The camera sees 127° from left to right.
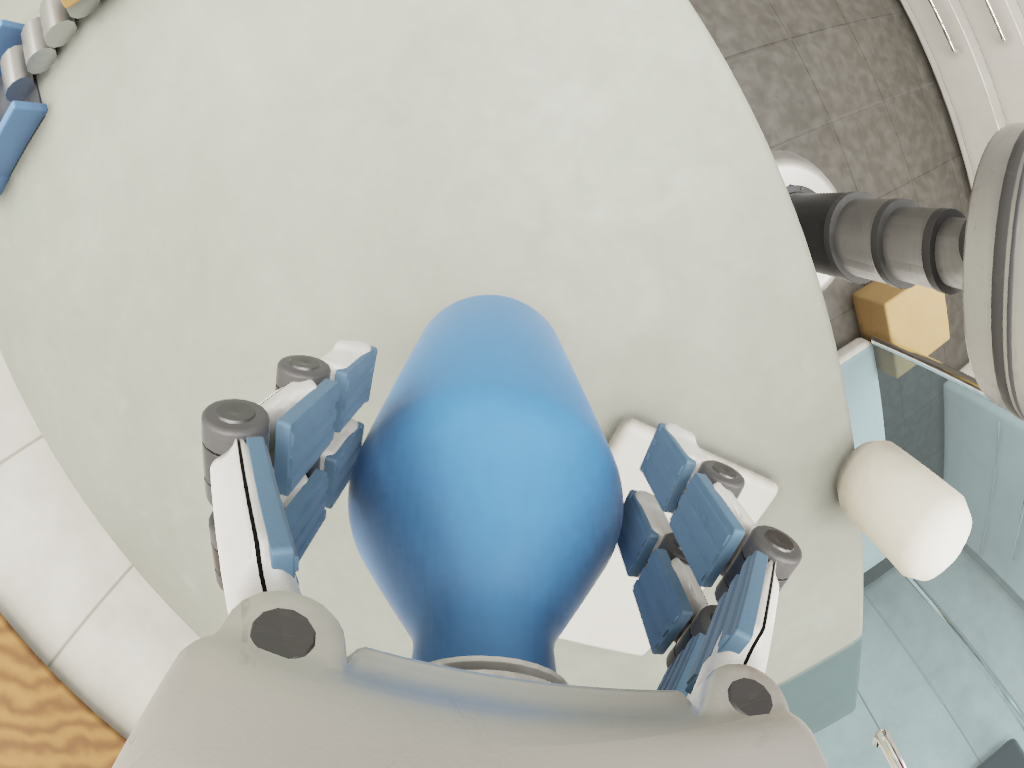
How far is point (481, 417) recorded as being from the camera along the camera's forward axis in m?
0.131

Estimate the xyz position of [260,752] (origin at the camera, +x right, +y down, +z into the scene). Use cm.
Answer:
(-2.3, 3.3, 2.8)

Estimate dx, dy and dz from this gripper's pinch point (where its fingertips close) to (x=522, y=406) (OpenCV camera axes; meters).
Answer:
(0.006, -0.019, -0.010)

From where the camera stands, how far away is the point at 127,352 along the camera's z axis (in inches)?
15.20

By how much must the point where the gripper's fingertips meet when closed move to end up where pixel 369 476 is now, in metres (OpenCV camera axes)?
(-0.041, 0.003, -0.013)

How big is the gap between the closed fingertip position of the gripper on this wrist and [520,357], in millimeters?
45

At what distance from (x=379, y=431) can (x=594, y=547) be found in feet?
0.247

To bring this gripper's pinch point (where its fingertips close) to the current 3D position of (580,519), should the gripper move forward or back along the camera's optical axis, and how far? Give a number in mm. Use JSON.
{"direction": "back", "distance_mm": 21}

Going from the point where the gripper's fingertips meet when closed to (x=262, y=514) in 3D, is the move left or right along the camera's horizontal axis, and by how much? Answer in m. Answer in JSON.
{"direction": "left", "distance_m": 0.035}

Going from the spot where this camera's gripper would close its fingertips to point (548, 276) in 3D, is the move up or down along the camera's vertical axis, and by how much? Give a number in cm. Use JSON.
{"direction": "up", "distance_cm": 11.2}

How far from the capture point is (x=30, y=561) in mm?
412

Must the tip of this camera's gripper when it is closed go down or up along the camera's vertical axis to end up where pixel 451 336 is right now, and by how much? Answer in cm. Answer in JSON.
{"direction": "up", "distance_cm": 4.7}

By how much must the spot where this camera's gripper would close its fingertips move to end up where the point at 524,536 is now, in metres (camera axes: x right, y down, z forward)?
(0.006, 0.013, -0.034)

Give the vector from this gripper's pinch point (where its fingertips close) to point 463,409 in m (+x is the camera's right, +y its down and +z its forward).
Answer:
(-0.011, -0.018, -0.013)

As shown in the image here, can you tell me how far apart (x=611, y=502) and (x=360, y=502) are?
0.079 meters

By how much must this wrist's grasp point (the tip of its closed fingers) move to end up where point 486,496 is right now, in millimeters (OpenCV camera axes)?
(-4, 4, -30)

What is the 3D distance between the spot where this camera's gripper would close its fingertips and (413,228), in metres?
0.267

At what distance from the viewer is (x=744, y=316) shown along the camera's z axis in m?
0.375

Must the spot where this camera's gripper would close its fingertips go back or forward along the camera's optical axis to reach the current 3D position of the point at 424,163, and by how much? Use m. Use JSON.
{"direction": "forward", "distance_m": 0.188}

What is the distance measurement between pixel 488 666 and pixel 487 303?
20.6cm
